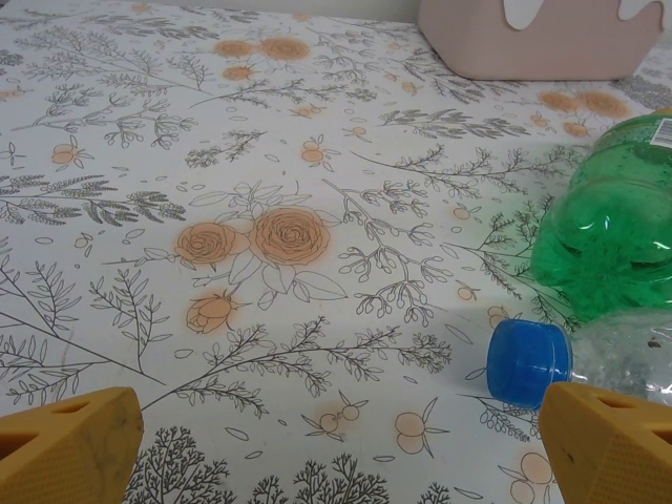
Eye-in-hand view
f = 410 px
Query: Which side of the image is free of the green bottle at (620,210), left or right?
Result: left
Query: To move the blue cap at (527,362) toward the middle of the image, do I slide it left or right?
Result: left
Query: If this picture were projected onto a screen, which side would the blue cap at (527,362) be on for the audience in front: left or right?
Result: right
